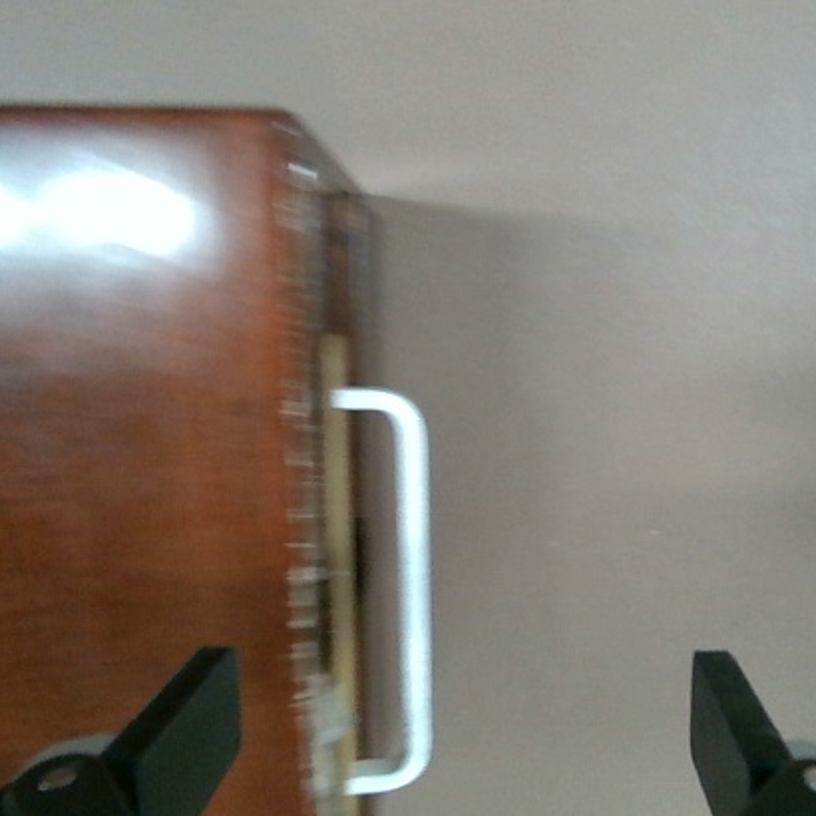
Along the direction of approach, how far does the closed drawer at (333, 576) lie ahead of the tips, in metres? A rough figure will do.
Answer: 0.12 m or so.
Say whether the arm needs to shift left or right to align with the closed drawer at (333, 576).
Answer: Left!
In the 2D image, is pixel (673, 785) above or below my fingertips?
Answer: Pixel (673, 785) appears below the fingertips in the 2D image.
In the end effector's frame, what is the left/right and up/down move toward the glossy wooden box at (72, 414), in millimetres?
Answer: You'd move 122 mm left and 53 mm up.
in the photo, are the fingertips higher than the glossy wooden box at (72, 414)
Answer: No.
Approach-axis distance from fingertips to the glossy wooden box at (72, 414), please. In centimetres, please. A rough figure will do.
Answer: Approx. 7 cm.
